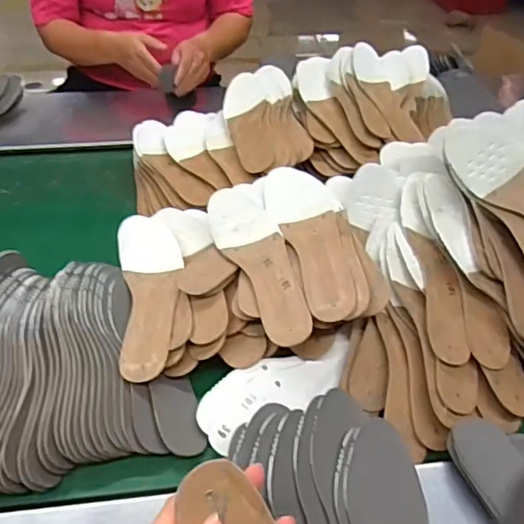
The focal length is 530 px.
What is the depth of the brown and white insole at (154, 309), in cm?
69.0
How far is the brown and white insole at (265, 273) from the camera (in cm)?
66.6
